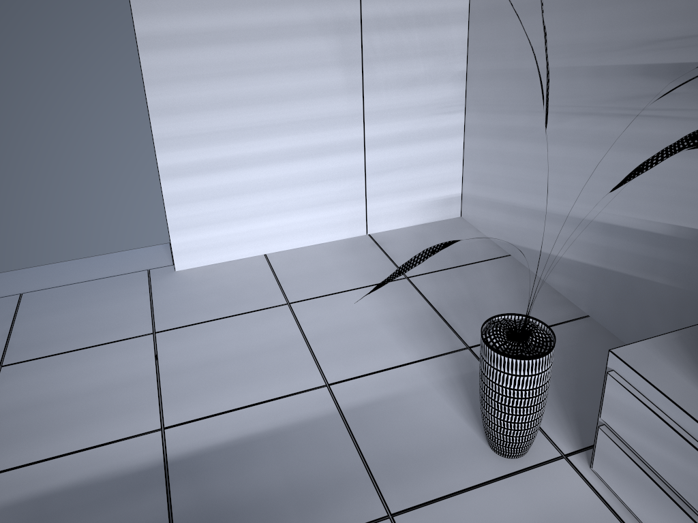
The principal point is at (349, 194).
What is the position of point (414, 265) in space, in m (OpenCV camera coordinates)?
(0.18, 0.20, 1.67)

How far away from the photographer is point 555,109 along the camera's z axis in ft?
8.58

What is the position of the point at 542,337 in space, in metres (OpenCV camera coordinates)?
(0.58, 0.43, 1.80)

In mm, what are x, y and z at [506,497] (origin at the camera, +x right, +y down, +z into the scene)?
(469, 901, 1786)

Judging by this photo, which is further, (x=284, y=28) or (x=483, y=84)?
(x=483, y=84)

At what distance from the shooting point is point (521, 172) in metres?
2.93

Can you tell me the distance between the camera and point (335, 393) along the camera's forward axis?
87.6 inches

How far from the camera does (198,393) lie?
225cm

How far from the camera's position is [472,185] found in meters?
3.42

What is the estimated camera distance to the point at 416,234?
3409 mm

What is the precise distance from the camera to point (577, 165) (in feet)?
8.32

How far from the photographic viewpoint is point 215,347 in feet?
8.23

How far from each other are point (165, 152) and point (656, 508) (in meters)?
2.37

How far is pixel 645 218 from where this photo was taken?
223cm

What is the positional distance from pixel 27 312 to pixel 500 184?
7.85 ft

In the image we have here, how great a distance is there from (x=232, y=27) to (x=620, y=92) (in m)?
1.69

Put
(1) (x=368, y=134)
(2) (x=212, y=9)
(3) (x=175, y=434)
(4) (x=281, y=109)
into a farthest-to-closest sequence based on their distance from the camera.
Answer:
(1) (x=368, y=134), (4) (x=281, y=109), (2) (x=212, y=9), (3) (x=175, y=434)

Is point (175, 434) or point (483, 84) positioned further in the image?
point (483, 84)

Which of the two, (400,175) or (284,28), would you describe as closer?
(284,28)

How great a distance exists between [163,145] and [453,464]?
1.90 meters

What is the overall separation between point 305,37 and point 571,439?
206 centimetres

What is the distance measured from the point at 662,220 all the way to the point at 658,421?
33.8 inches

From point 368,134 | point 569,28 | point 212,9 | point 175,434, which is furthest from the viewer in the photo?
point 368,134
